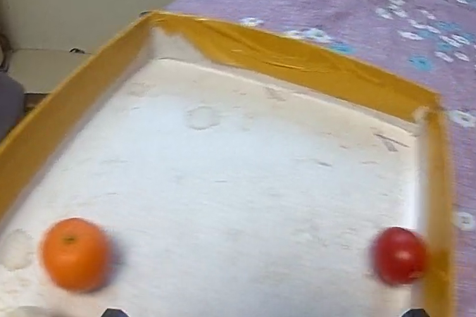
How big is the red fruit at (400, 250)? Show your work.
Actual size ≈ 3.0 cm
Edge pixels: (400, 227), (400, 286)
Size in the image = 286 - 227 = 59 px
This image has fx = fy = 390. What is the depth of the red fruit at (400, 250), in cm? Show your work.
Distance from the camera = focal length × actual size / size in the image = 390 × 3.0 / 59 = 19.8 cm
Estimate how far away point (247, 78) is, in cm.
28.7
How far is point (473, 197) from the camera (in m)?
0.249
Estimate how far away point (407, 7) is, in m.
0.442
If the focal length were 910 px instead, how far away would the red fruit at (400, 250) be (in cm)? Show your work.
Distance from the camera = focal length × actual size / size in the image = 910 × 3.0 / 59 = 46.3 cm
